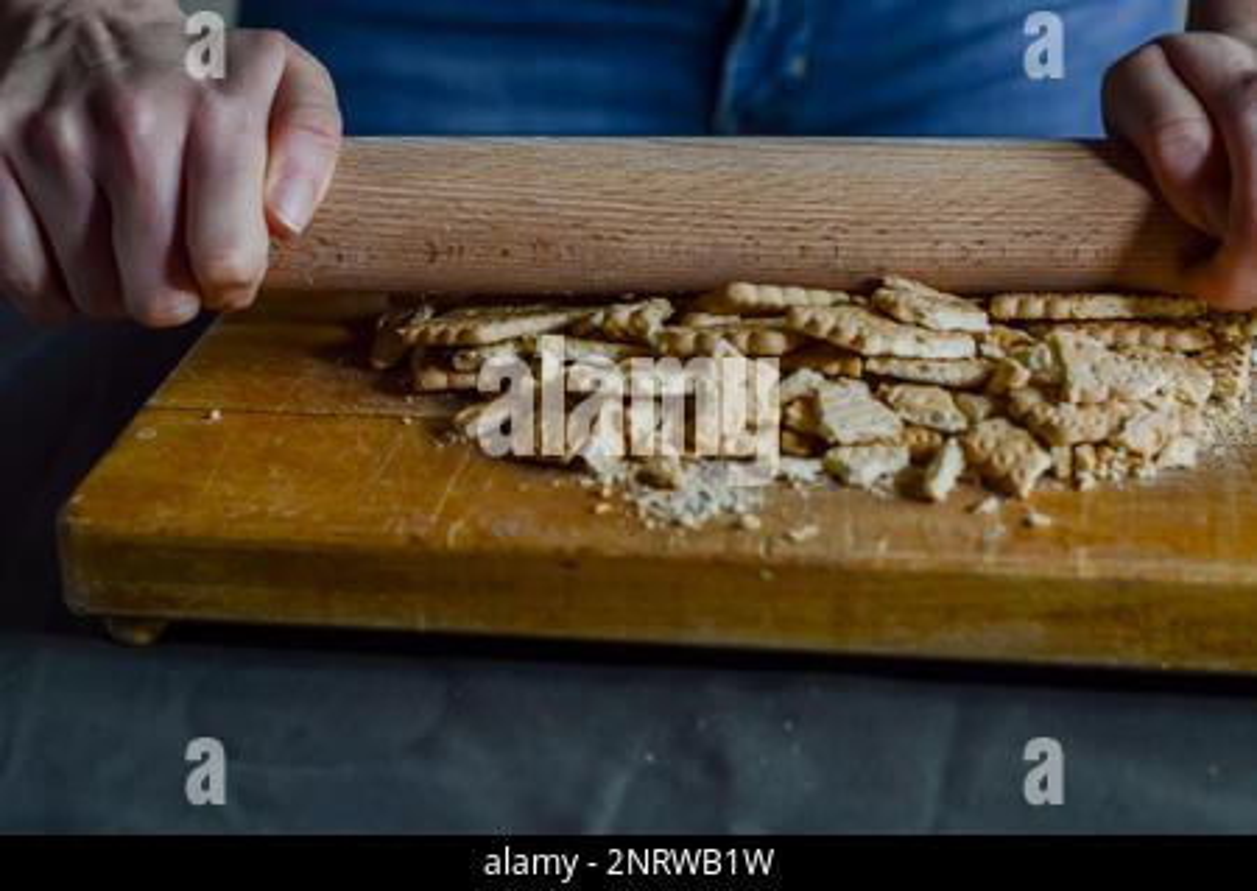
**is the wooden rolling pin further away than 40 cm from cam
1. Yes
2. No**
1.

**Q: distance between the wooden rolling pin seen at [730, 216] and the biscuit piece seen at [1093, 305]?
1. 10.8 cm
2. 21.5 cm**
1.

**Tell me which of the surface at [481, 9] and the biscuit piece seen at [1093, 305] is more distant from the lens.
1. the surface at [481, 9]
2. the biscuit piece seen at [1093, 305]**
1.

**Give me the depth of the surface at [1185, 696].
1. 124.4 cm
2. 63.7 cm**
2.

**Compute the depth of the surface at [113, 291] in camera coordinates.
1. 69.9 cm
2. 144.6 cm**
1.

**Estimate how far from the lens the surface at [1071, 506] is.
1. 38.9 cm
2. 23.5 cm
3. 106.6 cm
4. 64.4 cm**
4.

